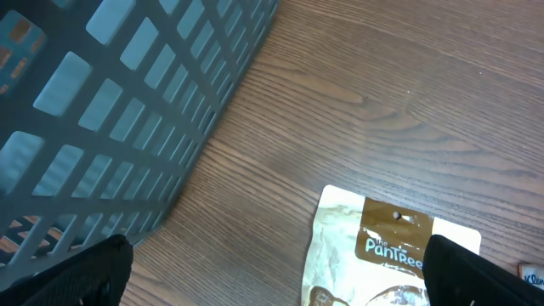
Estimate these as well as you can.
Input: how far is the brown-and-cream Pantree snack pouch away from the gripper tips
Output: roughly 20.0 cm
Input: Tell me how much farther the gripper must advance to line up with the grey basket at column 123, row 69.
Output: roughly 7.3 cm
Input: Point the gripper at the grey basket: going by the camera picture, up or down?
Output: up
Input: Is the gripper to the left of the grey basket in the image? Answer yes or no.
Output: no
